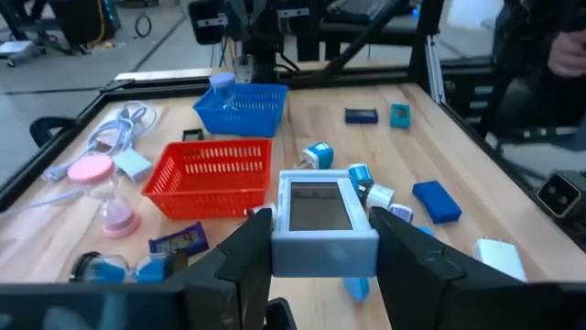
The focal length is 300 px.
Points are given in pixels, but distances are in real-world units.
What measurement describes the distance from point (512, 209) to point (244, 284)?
17.31 inches

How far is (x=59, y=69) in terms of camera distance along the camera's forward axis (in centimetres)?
325.0

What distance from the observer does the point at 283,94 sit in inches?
21.85

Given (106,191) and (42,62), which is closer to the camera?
(106,191)

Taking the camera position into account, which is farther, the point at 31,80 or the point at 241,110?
the point at 31,80

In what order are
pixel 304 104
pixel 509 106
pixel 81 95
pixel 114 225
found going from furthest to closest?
1. pixel 81 95
2. pixel 509 106
3. pixel 304 104
4. pixel 114 225

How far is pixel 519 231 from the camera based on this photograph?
35.7 cm

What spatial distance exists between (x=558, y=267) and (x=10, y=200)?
0.70 meters

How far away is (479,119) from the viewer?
0.78 metres

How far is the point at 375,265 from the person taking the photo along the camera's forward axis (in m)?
0.09

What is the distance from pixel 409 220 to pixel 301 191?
26.0 centimetres

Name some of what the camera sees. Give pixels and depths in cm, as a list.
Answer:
- grey screen [319, 225]: 9.8 cm

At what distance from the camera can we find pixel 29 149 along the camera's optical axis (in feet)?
6.76

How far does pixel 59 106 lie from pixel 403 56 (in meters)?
2.94

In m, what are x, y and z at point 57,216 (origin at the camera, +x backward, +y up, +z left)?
(-0.400, -0.067, 0.326)

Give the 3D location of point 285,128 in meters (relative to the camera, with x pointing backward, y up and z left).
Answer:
(-0.562, 0.074, 0.020)

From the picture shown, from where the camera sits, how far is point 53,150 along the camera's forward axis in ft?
1.66

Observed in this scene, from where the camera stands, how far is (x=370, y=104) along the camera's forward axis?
0.63 metres
